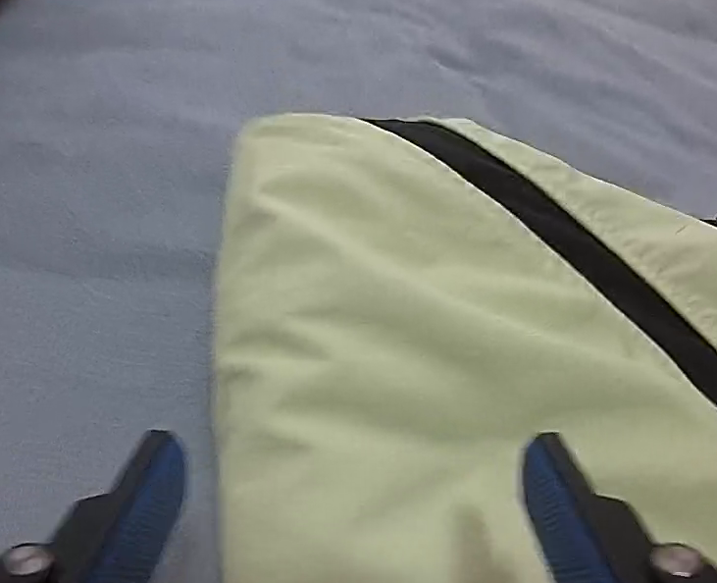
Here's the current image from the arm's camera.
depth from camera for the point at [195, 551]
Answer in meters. 0.179 meters.
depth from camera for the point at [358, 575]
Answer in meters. 0.144 meters.
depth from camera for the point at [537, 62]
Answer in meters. 0.417 meters.
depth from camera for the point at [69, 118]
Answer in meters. 0.283 meters.
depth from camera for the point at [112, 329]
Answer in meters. 0.219 meters.
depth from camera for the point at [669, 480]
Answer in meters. 0.177 meters.
